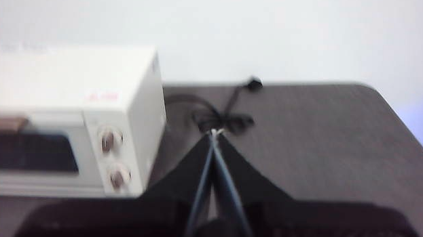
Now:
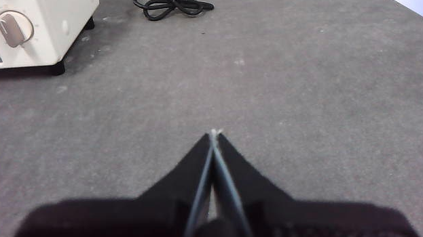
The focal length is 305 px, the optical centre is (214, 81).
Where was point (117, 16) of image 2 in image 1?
[177, 126]
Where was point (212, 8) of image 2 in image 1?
[252, 123]
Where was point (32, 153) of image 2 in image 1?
out of view
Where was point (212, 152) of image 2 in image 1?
on the gripper
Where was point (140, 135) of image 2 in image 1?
out of view
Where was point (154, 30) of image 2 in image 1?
hidden
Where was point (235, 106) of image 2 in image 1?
out of view
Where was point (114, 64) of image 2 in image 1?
hidden
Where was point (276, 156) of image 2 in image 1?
out of view
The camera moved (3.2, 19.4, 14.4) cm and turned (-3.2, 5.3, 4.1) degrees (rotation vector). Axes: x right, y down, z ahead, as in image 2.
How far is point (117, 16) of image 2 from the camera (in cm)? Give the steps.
Match in image 1: (177, 126)
Lens distortion: small
Without the rotation = (177, 126) rotated by (3.2, -5.3, -4.1) degrees = (151, 113)
Disparity in y = 113 − 16 = 97 px
Pixels from centre = 113 − 81 = 32 px
Depth = (focal length × move down − pixels from centre × move ahead) ÷ disparity = (305 × 19.4 − 32 × 14.4) ÷ 97 = (5917 − 460.8) ÷ 97 = 5456.2 ÷ 97 = 56.2 cm
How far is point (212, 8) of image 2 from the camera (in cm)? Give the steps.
Match in image 1: (252, 123)
Lens distortion: small
Without the rotation = (252, 123) rotated by (3.2, -5.3, -4.1) degrees = (226, 104)
Disparity in y = 104 − 8 = 96 px
Pixels from centre = 104 − 81 = 23 px
Depth = (focal length × move down − pixels from centre × move ahead) ÷ disparity = (305 × 19.4 − 23 × 14.4) ÷ 96 = (5917 − 331.2) ÷ 96 = 5585.8 ÷ 96 = 58.2 cm
